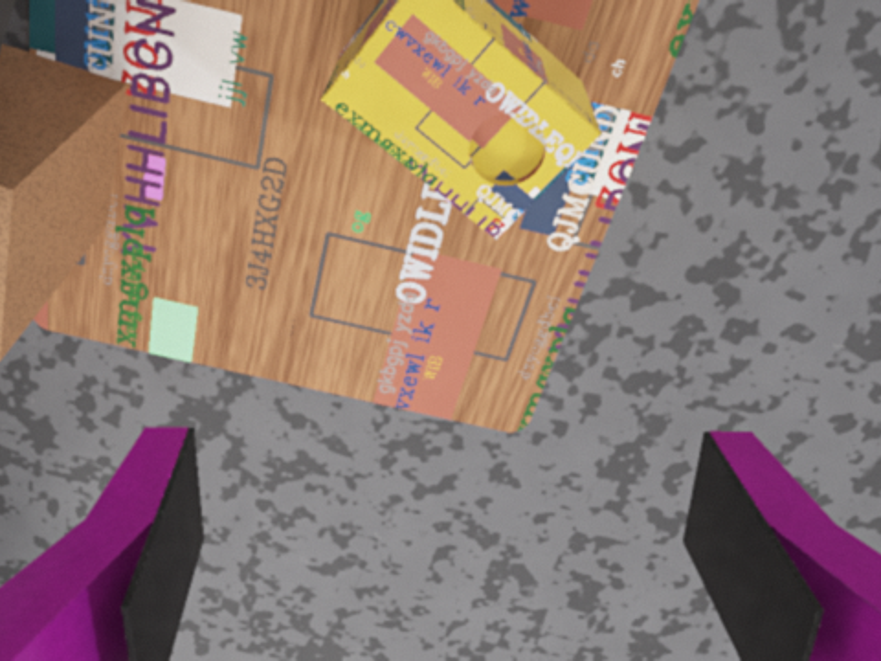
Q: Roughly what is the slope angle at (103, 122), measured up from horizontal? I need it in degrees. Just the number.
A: 90
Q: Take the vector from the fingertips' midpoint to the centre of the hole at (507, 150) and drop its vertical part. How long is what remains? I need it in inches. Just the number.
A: 0.7
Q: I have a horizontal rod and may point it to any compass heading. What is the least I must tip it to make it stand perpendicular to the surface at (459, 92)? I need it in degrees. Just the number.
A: 90
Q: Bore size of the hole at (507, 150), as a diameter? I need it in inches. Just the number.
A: 0.9
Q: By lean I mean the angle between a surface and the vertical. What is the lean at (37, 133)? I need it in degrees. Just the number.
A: 0
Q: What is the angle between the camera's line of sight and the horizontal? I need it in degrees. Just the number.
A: 58
